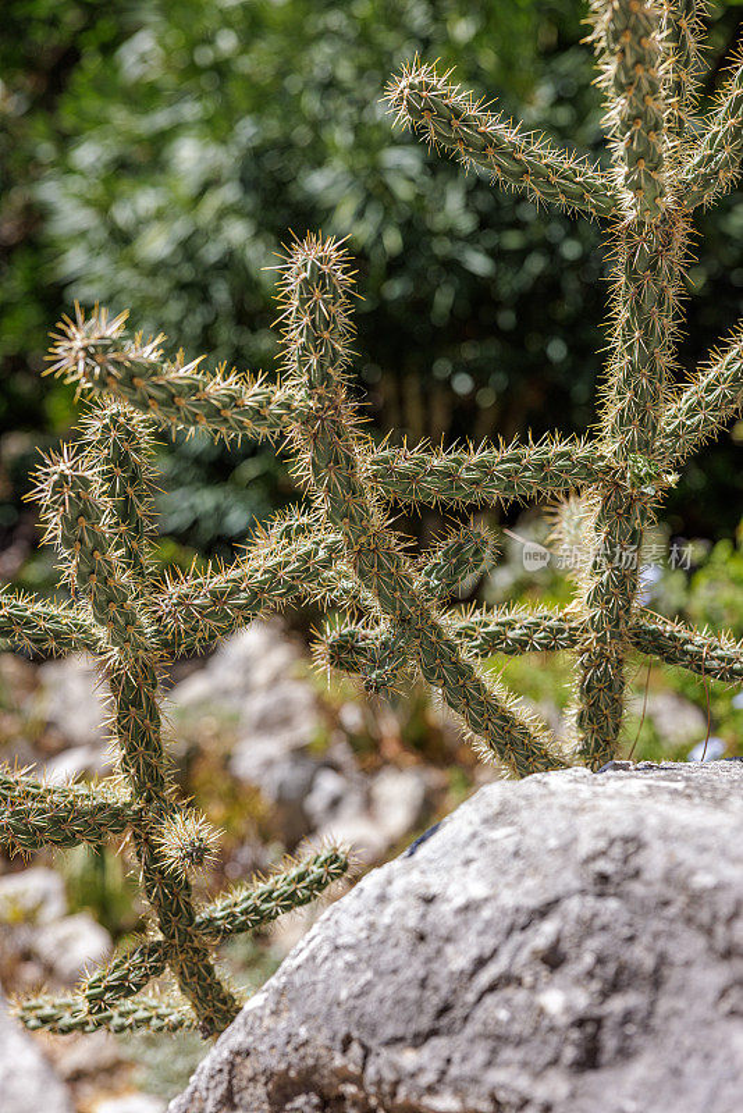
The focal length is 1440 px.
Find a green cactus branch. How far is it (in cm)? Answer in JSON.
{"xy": [366, 516], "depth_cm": 80.6}
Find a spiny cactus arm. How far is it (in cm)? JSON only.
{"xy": [134, 715], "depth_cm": 86.2}
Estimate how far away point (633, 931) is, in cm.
63.3
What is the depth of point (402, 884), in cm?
69.1
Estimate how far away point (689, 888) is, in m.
0.631
